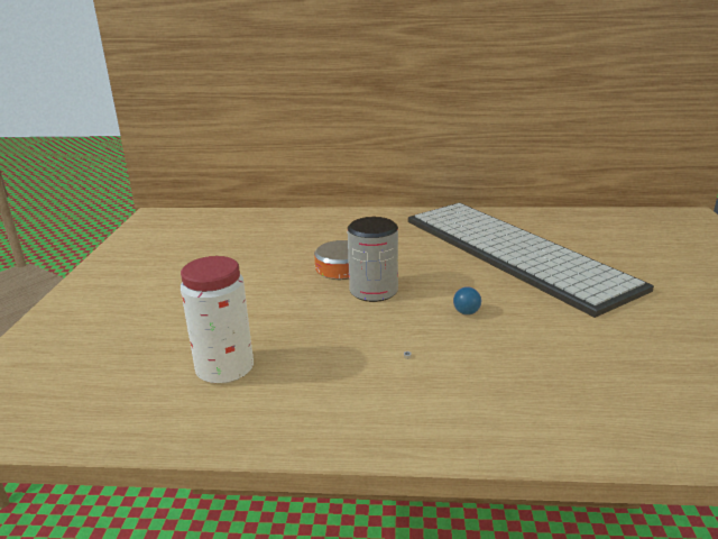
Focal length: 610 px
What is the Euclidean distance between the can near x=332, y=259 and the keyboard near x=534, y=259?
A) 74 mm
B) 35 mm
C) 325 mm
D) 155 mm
C
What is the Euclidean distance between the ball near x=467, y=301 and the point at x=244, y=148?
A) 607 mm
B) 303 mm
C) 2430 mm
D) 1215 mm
A
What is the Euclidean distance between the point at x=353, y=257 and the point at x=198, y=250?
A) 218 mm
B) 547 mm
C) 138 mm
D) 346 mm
D
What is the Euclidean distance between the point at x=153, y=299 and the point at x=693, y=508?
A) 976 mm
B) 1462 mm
B
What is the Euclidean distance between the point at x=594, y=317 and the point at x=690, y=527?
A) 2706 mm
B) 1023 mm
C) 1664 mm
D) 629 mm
B
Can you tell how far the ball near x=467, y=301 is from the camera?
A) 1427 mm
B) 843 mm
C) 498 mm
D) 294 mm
B
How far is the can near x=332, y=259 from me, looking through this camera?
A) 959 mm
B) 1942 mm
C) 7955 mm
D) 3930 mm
A
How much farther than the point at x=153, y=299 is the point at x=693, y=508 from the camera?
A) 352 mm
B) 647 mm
B
